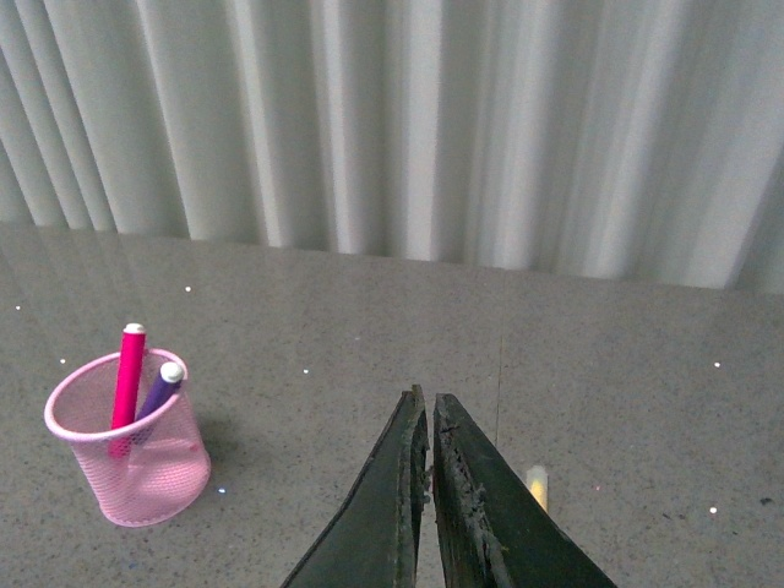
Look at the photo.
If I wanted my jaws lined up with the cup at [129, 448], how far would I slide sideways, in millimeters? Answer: Left 174mm.
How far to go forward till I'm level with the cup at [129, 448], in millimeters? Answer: Approximately 141mm.
